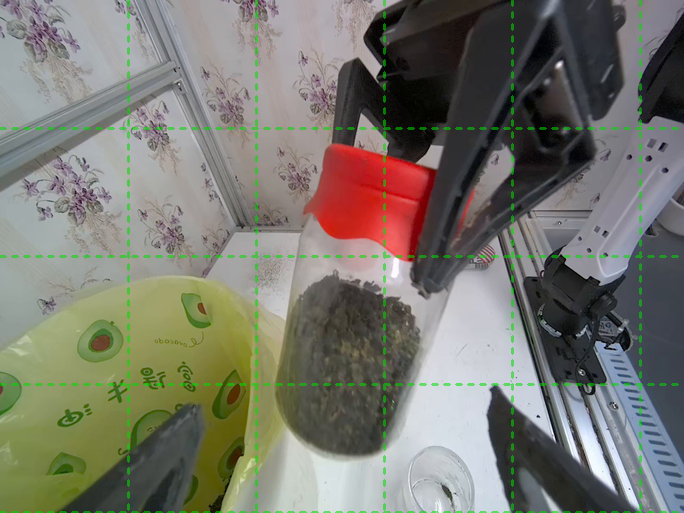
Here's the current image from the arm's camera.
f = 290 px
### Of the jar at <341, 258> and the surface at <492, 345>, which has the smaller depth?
The jar at <341, 258>.

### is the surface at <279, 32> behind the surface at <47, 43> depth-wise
Yep.

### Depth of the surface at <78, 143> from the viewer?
Around 49.3 centimeters.

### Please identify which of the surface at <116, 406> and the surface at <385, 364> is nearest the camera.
The surface at <385, 364>.

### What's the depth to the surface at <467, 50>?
Around 8.7 centimeters.

